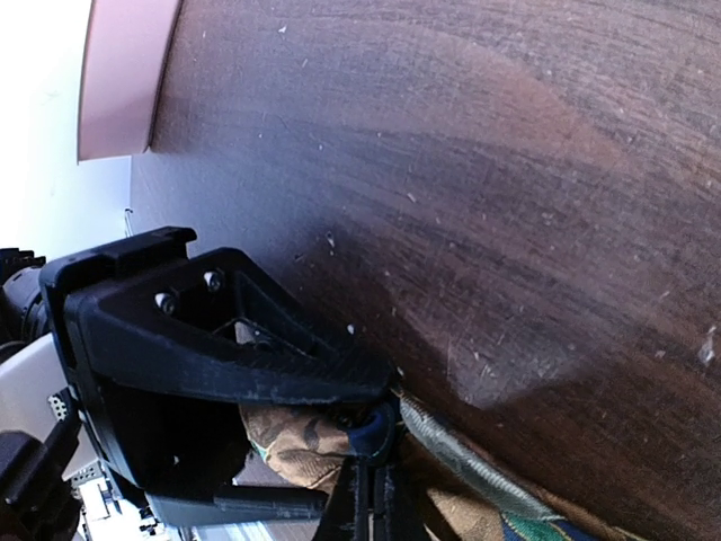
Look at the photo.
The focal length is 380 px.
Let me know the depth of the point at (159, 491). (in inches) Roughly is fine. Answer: 4 in
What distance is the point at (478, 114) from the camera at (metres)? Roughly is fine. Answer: 0.07 m
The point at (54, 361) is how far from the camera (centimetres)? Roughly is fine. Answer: 11 cm
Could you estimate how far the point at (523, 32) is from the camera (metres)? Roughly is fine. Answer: 0.06 m
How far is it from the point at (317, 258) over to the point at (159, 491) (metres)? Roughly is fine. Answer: 0.10 m
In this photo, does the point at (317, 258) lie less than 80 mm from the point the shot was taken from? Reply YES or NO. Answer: NO
